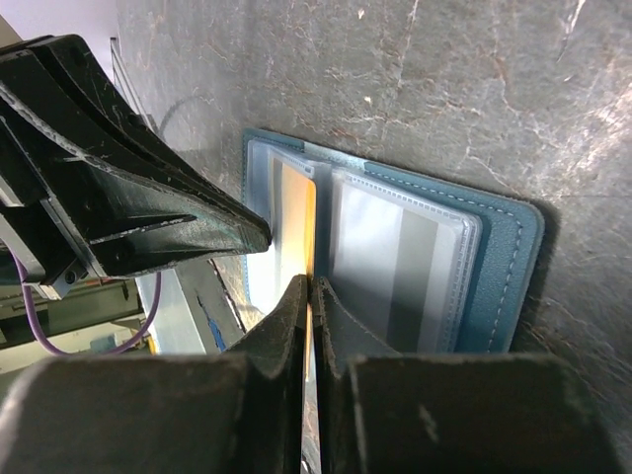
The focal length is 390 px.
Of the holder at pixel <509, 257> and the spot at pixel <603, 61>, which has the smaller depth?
spot at pixel <603, 61>
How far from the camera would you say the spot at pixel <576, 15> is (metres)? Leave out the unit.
0.072
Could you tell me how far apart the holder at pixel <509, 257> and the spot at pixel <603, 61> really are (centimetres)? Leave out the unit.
4.3
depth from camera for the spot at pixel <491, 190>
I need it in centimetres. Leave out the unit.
9.3
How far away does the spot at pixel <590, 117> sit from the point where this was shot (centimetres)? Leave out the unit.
7.3
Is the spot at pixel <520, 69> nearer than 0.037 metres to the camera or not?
no
